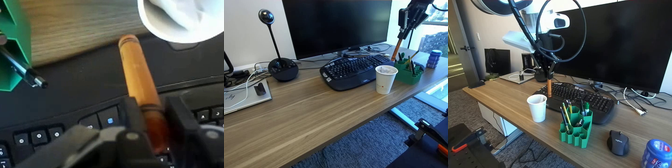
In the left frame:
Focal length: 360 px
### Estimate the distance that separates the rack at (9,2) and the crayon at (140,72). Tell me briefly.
Approximately 0.158 m.

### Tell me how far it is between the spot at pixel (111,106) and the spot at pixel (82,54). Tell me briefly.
About 0.067 m.

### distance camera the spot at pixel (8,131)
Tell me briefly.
Roughly 0.395 m from the viewpoint.

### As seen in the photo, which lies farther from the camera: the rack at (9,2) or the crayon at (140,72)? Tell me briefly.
The rack is deeper.

